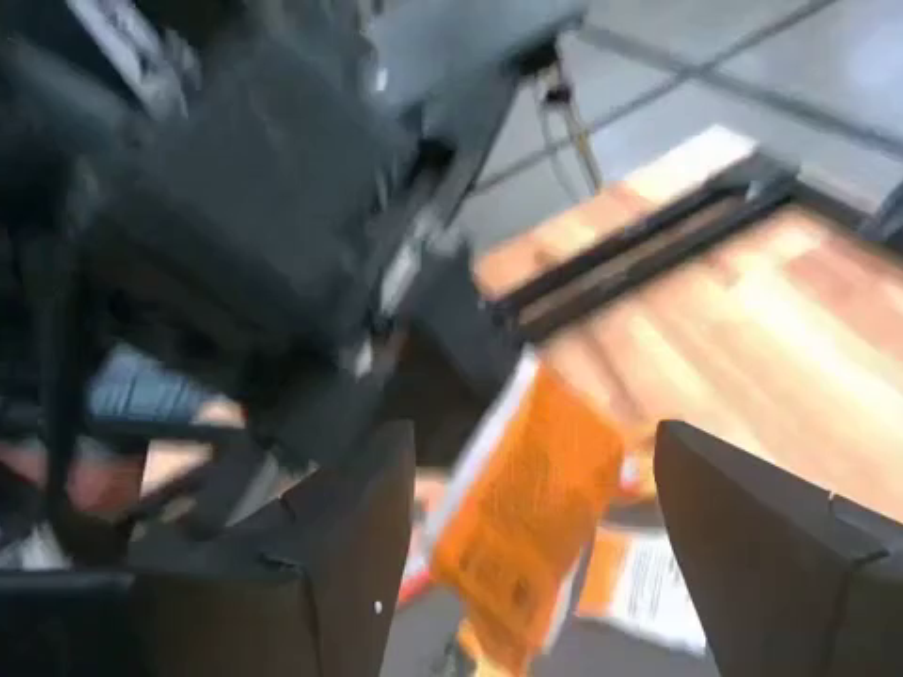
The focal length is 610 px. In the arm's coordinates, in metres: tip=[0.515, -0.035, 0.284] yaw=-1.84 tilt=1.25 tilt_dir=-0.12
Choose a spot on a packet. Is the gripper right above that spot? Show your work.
Packet: pixel (508, 533)
Going straight down, the gripper lands: below the picture
Error right in the picture ≈ -0.018 m
Error up in the picture ≈ 0.004 m
Picture right, in the arm's axes = (cos(yaw), sin(yaw)) = (cos(-1.84), sin(-1.84)) = (-0.266, -0.964)
Picture up, in the arm's axes = (-sin(yaw), cos(yaw)) = (0.964, -0.266)
Move = error right × picture right + error up × picture up = -0.018 × (-0.266, -0.964) + 0.004 × (0.964, -0.266) = (0.009, 0.016) m
Goal = tip + move = (0.515, -0.035) + (0.009, 0.016) = (0.524, -0.019) m
Distance to move = √(0.009² + 0.016²) = 0.018 m
Lined up (within 0.02 m)? 0.018 < 0.02, so yes
